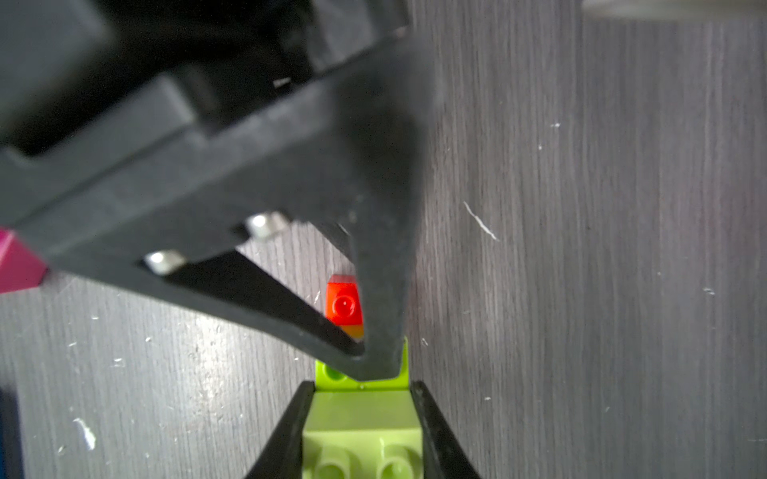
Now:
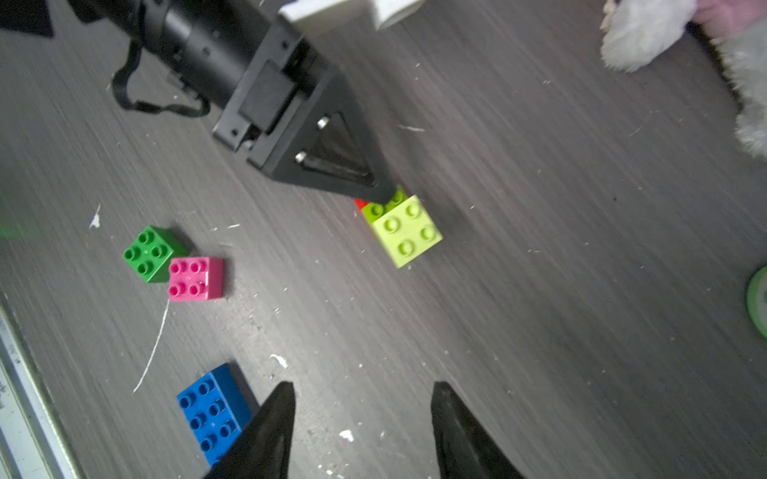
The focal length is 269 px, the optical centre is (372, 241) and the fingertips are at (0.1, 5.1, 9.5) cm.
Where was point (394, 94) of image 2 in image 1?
[491, 147]
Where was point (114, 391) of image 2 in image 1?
out of view
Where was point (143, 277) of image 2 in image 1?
out of view
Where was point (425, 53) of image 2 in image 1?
[580, 113]
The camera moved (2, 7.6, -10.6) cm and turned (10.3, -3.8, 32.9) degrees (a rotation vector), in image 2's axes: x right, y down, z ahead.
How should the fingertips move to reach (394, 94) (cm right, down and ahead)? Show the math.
Match in image 1: (491, 147)
Lens distortion: small
With the camera's turn undone = (491, 147) rotated by (-10.3, 3.8, -32.9) degrees = (449, 143)
Shift in x = 449 − 394 = 55 px
Pixels from centre = 449 − 372 = 77 px
Depth = (focal length × move right − pixels from centre × move ahead) / shift = (269 × 2 − 77 × (-10.6)) / 55 = (538 − (-816.2)) / 55 = 1354.2 / 55 = 24.6 cm
Right of the camera ≈ 2.1 cm
Down from the camera ≈ -12.6 cm
From the fingertips = (right, down, depth) − fingertips = (2.1, -12.6, 24.6) − (0.1, 5.1, 9.5) = (2.0, -17.7, 15.1) cm
Between the fingers? no
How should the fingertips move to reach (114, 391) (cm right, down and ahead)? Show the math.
Match in image 1: out of view, so can't triangulate
Estimated depth ≈ 22.3 cm
Right of the camera ≈ -21.4 cm
Down from the camera ≈ 11.7 cm
From the fingertips = (right, down, depth) − fingertips = (-21.4, 11.7, 22.3) − (0.1, 5.1, 9.5) = (-21.5, 6.6, 12.8) cm
Between the fingers? no
